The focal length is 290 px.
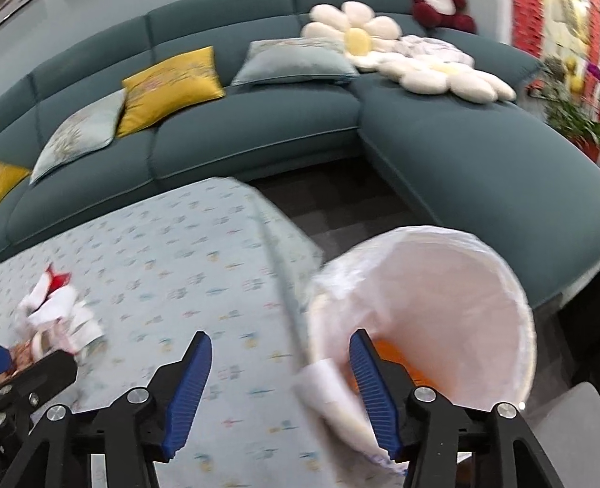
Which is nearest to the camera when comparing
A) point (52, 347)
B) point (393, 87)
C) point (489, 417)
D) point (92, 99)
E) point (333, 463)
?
point (489, 417)

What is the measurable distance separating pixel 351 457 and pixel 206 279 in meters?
0.27

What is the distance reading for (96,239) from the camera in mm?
441

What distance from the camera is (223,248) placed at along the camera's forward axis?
0.39 m

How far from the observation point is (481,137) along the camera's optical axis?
1.985 ft

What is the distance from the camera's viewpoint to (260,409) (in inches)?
9.31

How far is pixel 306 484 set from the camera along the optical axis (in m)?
0.18

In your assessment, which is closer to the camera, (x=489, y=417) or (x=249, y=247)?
(x=489, y=417)

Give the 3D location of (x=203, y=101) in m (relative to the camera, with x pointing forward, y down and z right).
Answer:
(0.930, -0.514, -0.334)

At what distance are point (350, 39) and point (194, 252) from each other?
129.3 cm

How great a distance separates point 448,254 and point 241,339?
0.860ft

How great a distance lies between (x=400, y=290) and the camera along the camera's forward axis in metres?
0.39

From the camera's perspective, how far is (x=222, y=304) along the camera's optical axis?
32.3cm

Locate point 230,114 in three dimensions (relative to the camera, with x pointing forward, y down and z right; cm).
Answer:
(86.0, -41.6, -21.5)

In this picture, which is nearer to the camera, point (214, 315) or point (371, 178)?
point (214, 315)

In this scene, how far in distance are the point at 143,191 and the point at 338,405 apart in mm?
874

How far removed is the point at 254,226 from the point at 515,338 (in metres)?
0.36

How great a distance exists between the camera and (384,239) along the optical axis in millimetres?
327

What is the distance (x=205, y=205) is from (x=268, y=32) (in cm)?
115.2

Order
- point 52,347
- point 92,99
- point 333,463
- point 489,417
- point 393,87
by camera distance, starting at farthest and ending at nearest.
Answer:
point 92,99 > point 393,87 > point 52,347 > point 333,463 > point 489,417

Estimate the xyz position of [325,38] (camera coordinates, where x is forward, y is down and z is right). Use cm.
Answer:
(101.6, -86.1, 12.0)

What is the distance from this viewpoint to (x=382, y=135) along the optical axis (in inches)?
30.80

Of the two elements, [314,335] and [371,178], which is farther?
[371,178]
